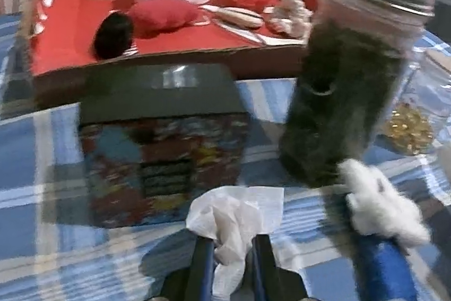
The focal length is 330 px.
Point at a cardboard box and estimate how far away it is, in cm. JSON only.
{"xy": [162, 134], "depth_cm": 12.1}
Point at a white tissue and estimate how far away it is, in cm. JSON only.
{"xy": [230, 216], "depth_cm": 12.8}
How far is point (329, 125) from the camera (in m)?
0.166
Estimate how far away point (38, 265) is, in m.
0.127
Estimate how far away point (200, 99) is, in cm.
12.7
